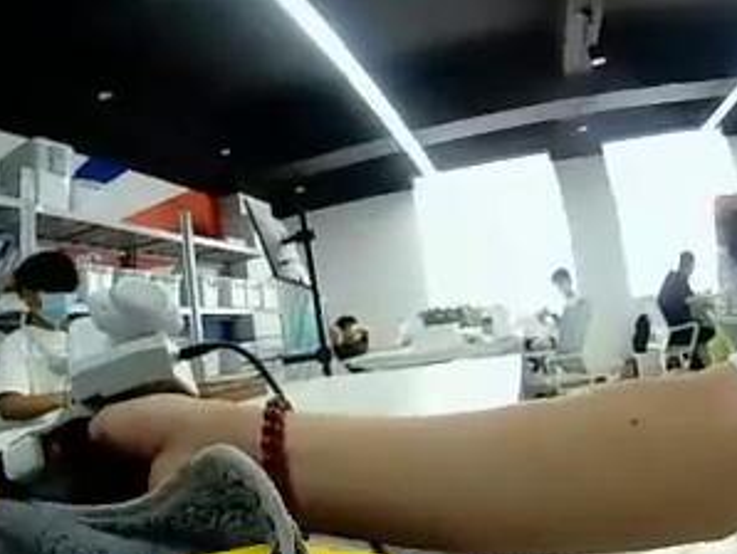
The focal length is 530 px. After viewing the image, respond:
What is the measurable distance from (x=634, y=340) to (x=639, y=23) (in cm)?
321.6

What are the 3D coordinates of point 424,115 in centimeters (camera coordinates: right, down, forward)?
(57.9, -158.1, 495.6)

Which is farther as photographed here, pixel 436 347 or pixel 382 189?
pixel 382 189

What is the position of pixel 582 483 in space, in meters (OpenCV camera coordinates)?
(0.093, 0.083, 0.194)

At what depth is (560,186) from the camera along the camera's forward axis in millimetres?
5564

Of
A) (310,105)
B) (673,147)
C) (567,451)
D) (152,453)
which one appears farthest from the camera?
(673,147)

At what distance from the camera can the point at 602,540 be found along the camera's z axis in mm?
195

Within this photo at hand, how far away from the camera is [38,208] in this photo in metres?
2.48

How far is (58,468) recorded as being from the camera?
25.0 centimetres

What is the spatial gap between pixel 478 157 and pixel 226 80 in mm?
3018

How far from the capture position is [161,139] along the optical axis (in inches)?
163.44

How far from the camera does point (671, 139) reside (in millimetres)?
5237

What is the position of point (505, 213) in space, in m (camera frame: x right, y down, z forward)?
(1.531, -0.702, 5.638)

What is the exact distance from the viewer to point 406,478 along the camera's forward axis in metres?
0.21

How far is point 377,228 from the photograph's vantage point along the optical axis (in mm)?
5925

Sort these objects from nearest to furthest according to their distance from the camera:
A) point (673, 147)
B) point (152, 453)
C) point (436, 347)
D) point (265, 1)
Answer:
1. point (152, 453)
2. point (265, 1)
3. point (436, 347)
4. point (673, 147)

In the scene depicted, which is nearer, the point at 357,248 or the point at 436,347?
the point at 436,347

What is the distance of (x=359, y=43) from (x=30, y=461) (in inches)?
154.44

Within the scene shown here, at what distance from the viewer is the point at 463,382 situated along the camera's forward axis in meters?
1.21

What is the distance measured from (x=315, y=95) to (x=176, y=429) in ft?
14.18

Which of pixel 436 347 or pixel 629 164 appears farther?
pixel 629 164

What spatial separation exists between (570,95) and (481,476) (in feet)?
16.95

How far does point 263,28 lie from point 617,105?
357.1 cm
